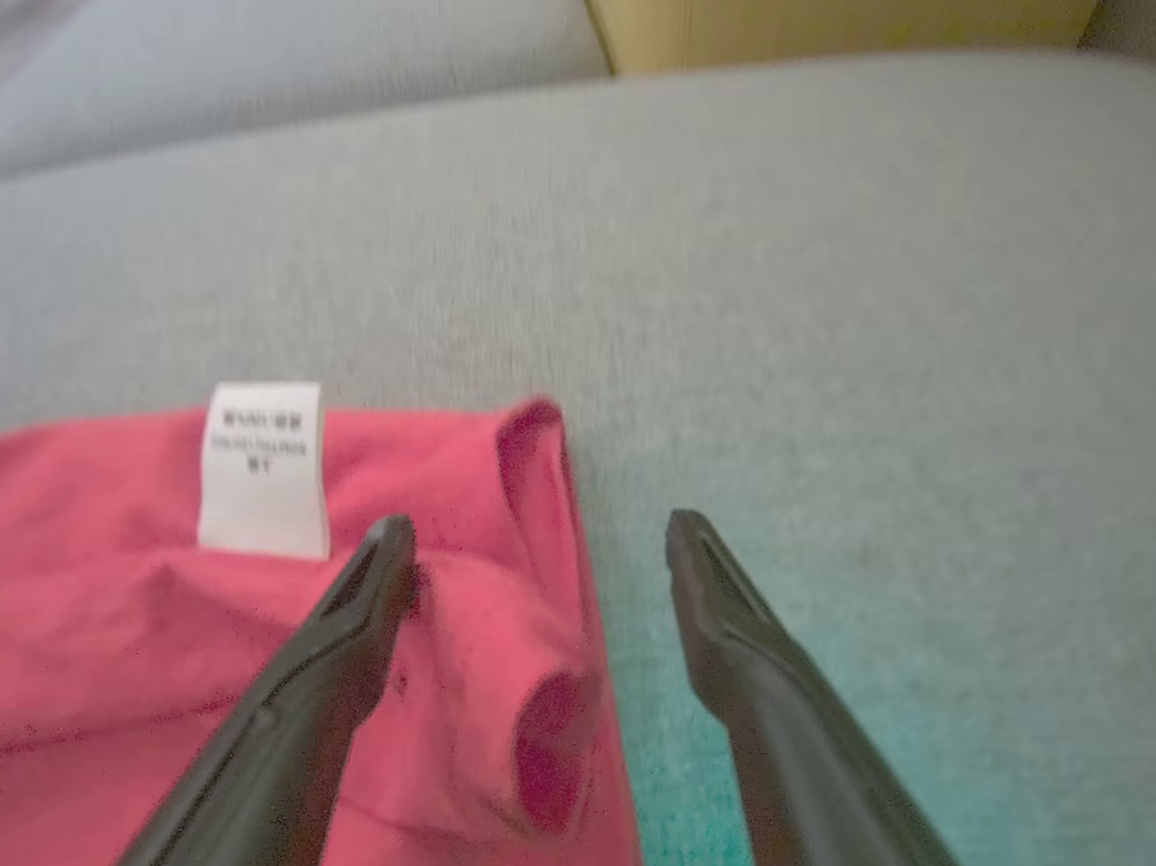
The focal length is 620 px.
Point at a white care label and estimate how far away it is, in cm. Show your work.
Location: (261, 515)
Edges: (263, 384), (263, 552)
Size in the image = 552 − 384 = 168 px
Actual size ≈ 3.2 cm
Depth = focal length × actual size / size in the image = 620 × 3.2 / 168 = 11.8 cm
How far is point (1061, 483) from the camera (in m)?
0.144
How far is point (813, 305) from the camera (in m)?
0.185
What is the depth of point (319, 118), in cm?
45.9
